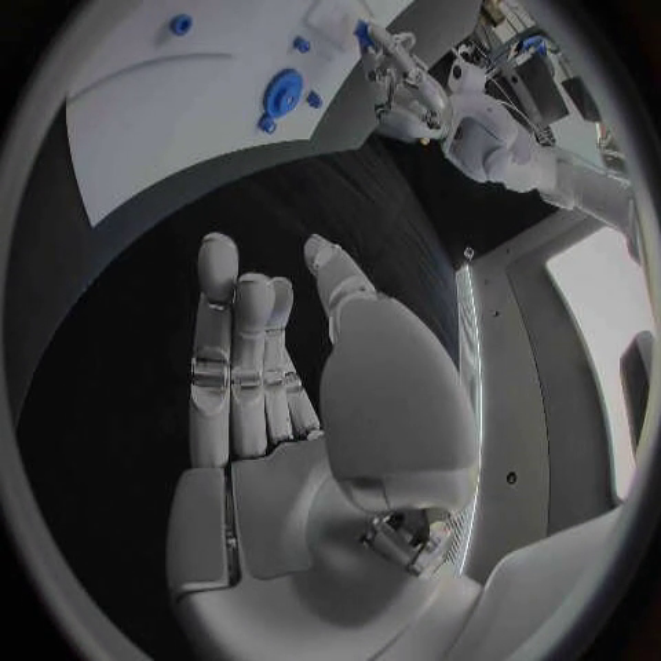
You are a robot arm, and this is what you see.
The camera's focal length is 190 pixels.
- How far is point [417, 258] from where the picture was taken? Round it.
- roughly 5 feet
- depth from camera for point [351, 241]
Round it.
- roughly 4 feet
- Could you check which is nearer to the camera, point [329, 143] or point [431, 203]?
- point [329, 143]
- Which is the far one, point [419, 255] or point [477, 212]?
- point [477, 212]
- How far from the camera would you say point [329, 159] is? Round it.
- roughly 4 feet
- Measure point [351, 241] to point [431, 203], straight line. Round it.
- roughly 7 feet
